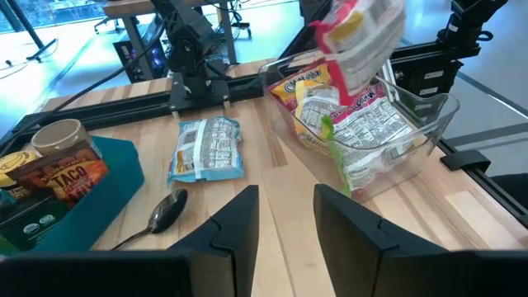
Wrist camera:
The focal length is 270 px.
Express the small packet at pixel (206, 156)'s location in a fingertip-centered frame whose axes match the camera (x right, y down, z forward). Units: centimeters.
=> (-9.7, -1.1, 28.5)
